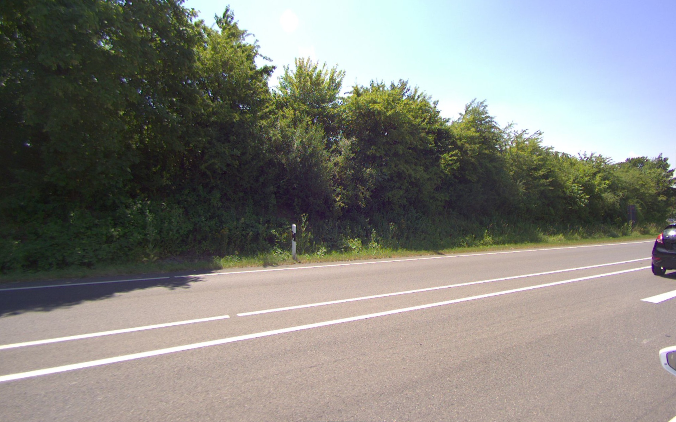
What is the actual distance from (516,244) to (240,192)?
12.9 metres

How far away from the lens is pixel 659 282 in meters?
8.00

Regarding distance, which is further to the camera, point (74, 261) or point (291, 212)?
point (291, 212)

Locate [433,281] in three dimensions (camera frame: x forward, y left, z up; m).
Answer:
(7.55, -2.01, -1.42)

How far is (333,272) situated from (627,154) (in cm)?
6535

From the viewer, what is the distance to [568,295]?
6.49 metres

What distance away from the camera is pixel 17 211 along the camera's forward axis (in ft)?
32.6

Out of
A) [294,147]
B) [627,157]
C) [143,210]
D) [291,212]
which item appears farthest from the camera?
[627,157]

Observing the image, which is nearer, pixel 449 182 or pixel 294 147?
pixel 294 147

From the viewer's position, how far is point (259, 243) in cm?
1219

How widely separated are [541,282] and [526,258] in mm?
4484

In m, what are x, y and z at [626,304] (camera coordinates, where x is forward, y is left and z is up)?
(5.90, -4.86, -1.49)

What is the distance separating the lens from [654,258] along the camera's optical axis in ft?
27.3

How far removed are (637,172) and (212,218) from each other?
170ft

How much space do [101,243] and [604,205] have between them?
40643mm

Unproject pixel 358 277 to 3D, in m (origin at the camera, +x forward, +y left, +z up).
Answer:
(7.84, -0.41, -1.39)

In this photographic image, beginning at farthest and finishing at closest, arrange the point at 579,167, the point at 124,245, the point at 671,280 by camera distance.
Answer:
the point at 579,167
the point at 124,245
the point at 671,280

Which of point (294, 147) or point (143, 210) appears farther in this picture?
point (294, 147)

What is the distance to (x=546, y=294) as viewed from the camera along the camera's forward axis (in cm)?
646

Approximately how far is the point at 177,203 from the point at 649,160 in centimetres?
6248

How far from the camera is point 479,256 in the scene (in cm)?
1218

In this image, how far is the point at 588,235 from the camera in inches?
946

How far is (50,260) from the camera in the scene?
863 centimetres
